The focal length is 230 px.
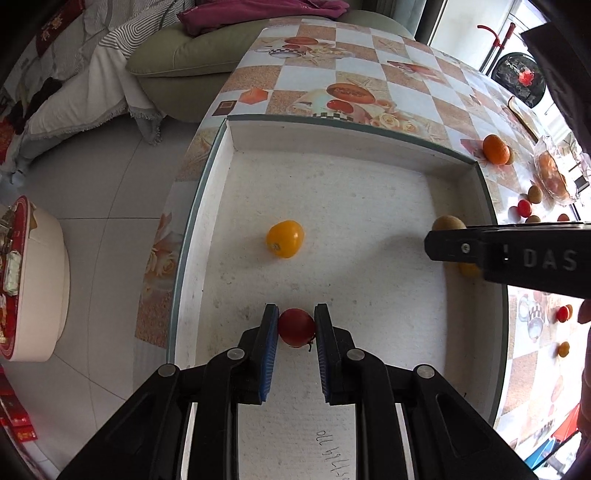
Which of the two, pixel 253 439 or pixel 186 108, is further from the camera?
pixel 186 108

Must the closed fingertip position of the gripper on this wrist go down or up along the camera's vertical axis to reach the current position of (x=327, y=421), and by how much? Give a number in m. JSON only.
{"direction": "down", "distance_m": 0.070}

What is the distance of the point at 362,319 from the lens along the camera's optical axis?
0.131m

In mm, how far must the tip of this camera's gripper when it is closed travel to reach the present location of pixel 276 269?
29

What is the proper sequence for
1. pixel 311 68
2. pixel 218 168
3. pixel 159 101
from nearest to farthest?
pixel 218 168
pixel 311 68
pixel 159 101

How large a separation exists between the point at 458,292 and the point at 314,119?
0.164 meters

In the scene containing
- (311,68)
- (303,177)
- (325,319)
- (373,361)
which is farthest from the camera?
(311,68)

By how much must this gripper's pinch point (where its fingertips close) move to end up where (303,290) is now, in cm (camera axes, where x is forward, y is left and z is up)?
(0.6, -0.4, 1.2)

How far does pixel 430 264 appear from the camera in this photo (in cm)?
14.3

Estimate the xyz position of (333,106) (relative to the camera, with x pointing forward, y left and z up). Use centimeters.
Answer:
(18.9, -3.5, 14.2)

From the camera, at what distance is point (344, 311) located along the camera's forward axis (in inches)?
5.22

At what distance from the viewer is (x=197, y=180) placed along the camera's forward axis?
6.38 inches

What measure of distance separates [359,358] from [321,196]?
11.3cm

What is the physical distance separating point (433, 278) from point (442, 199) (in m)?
0.071

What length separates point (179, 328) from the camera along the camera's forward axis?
0.101 metres

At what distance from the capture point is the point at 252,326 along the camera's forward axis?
0.129 meters

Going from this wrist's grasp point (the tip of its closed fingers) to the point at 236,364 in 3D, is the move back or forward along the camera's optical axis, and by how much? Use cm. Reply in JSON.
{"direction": "back", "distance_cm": 6.1}

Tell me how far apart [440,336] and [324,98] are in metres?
0.235

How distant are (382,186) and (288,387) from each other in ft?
0.506

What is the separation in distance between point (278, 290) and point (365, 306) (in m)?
0.055

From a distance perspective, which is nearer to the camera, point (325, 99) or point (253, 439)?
point (253, 439)

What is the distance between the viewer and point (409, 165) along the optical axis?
0.165 meters

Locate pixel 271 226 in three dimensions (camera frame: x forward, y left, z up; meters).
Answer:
(0.148, 0.017, 0.017)

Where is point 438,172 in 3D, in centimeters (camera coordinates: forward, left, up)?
(16.3, -12.3, 6.9)

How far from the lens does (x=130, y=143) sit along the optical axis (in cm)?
86.4

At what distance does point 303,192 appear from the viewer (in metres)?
0.156
